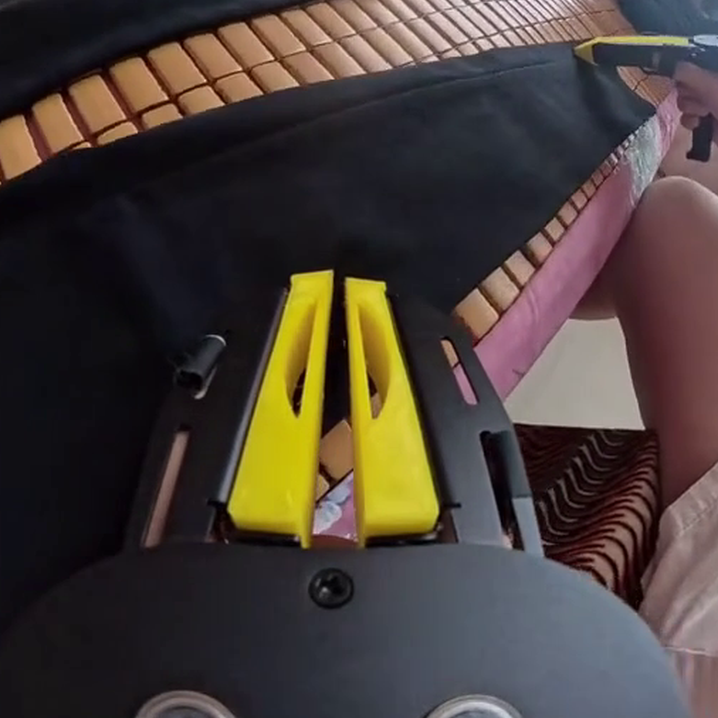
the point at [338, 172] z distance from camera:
19 cm
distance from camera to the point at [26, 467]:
13 cm
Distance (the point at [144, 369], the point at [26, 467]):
7 cm
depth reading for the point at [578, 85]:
31 cm
